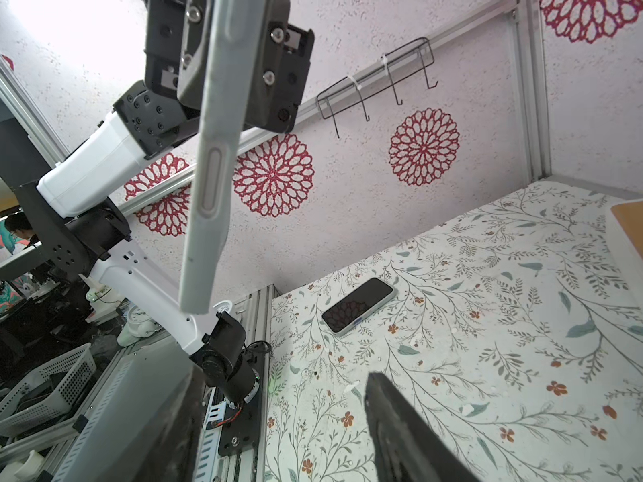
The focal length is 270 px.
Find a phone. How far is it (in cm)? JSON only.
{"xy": [367, 298], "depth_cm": 55.8}
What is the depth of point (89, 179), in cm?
32.5
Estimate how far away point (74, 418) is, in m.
0.667
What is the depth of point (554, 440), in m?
0.277
